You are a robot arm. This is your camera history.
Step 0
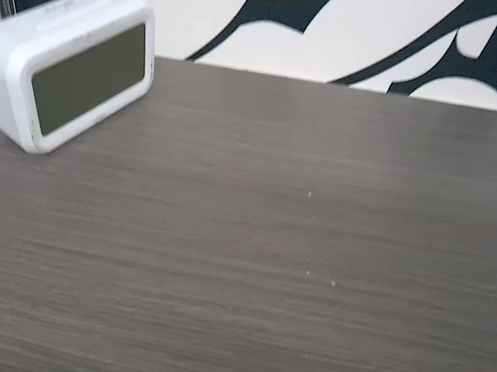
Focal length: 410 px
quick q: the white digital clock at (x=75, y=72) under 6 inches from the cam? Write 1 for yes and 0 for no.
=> 0
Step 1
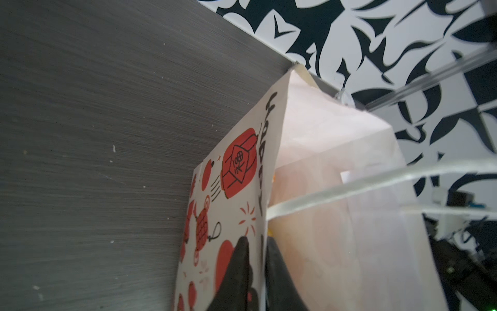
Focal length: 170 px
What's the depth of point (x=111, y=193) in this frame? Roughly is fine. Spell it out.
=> Nine inches
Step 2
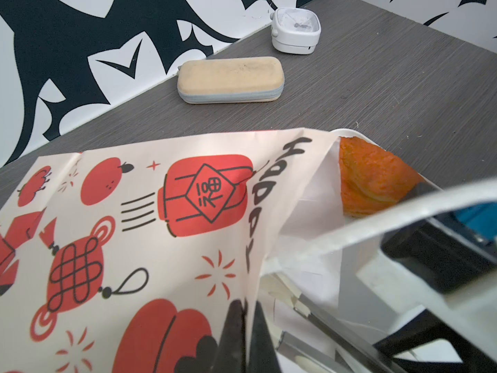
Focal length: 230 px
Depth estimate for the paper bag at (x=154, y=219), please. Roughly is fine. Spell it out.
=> Five inches
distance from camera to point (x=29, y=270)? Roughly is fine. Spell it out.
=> Six inches
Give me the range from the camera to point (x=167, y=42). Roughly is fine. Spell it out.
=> Seventeen inches
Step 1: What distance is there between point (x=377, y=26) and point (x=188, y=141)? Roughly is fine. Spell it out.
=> Twenty-four inches
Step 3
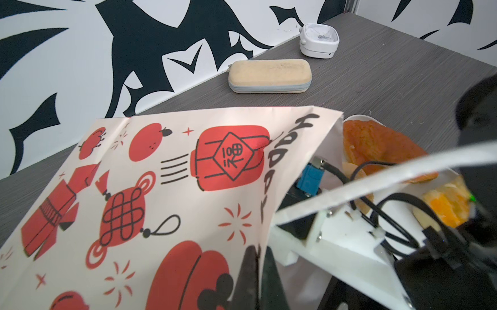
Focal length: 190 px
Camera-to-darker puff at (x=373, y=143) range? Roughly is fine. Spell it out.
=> Eleven inches
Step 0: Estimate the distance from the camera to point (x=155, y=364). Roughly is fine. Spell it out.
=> Eight inches
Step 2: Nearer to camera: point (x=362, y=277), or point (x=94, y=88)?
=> Point (x=362, y=277)
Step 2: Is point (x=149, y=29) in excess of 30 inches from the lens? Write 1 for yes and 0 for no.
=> 0
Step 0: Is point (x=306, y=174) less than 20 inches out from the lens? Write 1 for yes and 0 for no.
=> 1
